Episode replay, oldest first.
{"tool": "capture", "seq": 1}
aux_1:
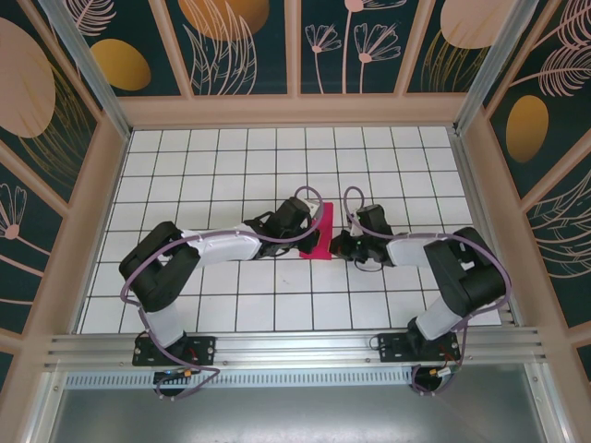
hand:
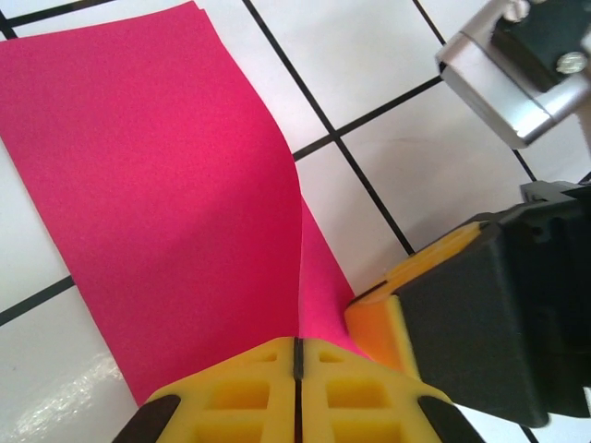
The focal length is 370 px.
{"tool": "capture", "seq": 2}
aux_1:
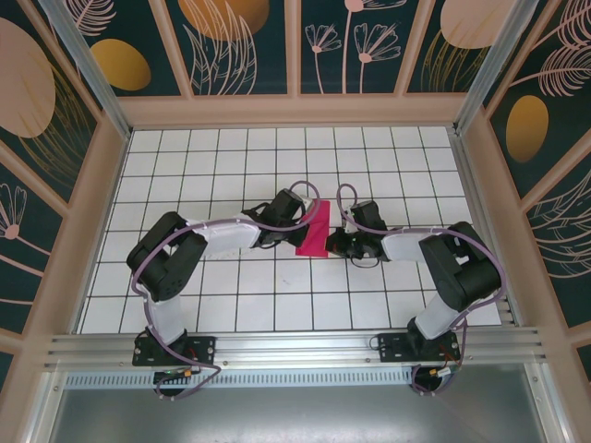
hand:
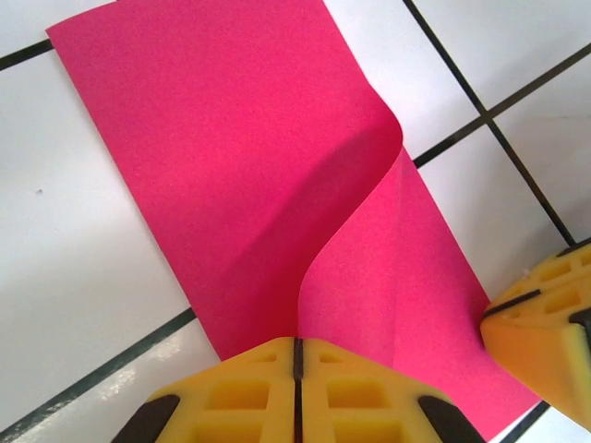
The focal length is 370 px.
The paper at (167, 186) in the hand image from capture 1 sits 14.6 cm from the camera.
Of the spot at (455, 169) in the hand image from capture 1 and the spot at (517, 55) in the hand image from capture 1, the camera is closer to the spot at (517, 55) in the hand image from capture 1.
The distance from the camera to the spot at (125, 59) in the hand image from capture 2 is 12.3 cm.
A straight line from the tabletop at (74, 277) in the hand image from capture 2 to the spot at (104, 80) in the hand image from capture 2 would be 6.5 cm long.
